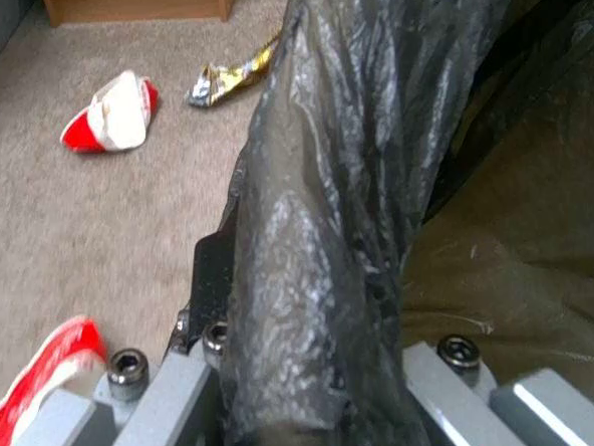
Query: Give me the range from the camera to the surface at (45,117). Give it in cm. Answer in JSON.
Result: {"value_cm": 72.3}
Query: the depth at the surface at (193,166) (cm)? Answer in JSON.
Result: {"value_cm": 66.6}
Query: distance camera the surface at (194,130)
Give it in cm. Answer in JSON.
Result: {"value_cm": 70.7}
